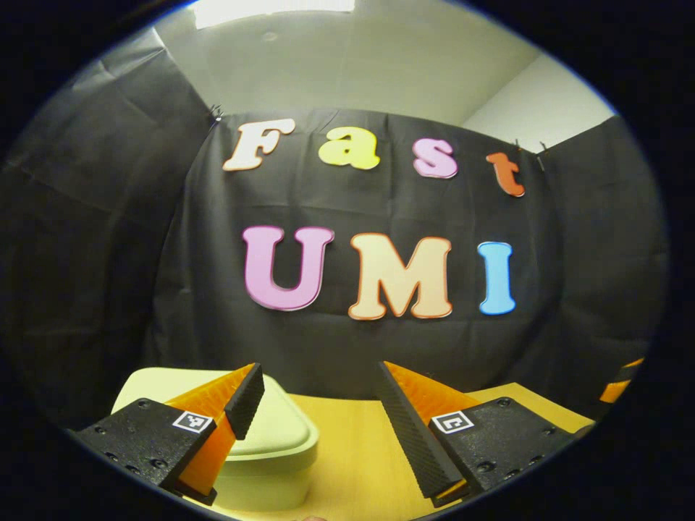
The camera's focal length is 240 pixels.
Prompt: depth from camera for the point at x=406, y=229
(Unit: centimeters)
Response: 72.4 cm

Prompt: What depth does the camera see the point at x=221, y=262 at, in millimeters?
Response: 689 mm

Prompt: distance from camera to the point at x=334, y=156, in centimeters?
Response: 78.4 cm

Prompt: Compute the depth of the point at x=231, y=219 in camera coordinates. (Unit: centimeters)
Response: 71.3 cm

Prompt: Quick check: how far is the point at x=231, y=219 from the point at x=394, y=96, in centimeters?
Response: 164.2 cm

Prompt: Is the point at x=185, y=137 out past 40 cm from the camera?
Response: yep

